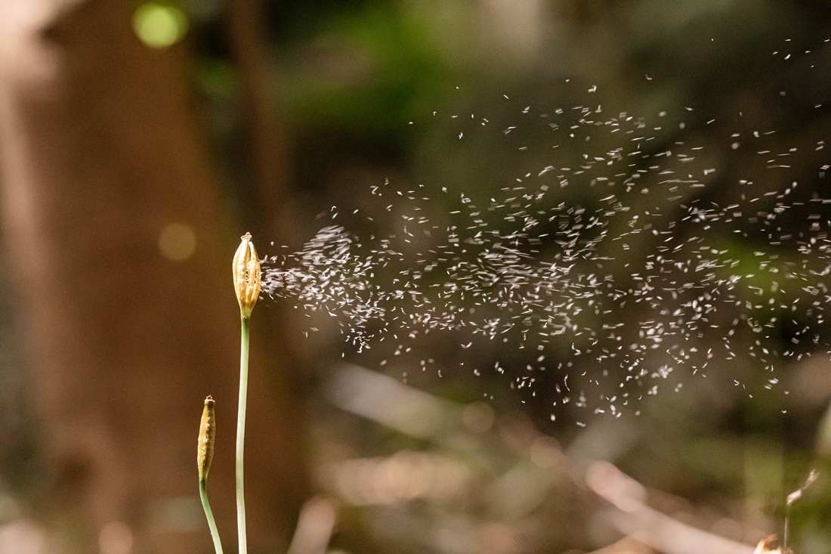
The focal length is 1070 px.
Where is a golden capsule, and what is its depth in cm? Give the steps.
Pixel: (206, 438)
Edges: (202, 480), (209, 396)
Apparent size = √((209 - 202)² + (480 - 396)²) = 84 px
Physical size ≈ 1.4 cm
Depth = focal length · physical size / apparent size = 1070 · 1.4 / 84 = 17.8 cm
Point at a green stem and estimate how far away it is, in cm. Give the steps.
Pixel: (210, 518)
Edges: (199, 479), (219, 553)
Apparent size = √((219 - 199)² + (553 - 479)²) = 77 px
Physical size ≈ 1.2 cm
Depth = focal length · physical size / apparent size = 1070 · 1.2 / 77 = 16.7 cm
